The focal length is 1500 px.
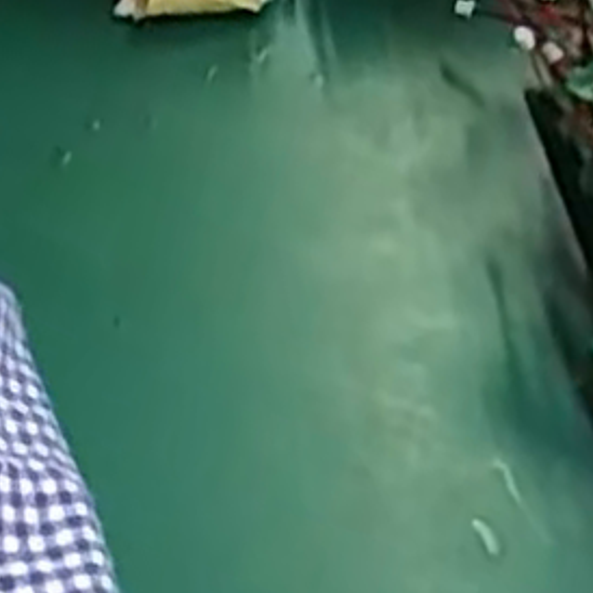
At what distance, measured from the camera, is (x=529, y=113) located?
0.41 m

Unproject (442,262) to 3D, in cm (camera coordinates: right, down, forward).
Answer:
(3.6, -0.9, 37.8)

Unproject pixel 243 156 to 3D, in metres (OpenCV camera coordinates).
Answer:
(-0.014, -0.037, 0.393)

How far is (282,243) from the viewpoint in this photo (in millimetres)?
377

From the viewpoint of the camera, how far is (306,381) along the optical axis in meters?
0.35

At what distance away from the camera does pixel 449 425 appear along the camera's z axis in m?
0.35

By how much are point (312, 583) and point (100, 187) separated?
0.13m

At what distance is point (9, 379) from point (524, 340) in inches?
5.18

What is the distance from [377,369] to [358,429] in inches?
0.67

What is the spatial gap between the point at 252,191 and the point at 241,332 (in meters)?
0.04

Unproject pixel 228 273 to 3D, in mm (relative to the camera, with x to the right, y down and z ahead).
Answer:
(-17, -6, 375)

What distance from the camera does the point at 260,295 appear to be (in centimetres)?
37.0

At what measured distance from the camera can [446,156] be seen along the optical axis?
1.329 ft

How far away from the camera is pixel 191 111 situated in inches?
15.79

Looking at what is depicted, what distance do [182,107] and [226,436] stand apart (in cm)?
10.2

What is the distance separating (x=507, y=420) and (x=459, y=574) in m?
0.04

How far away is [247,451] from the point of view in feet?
1.12

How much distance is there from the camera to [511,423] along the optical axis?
0.35 m
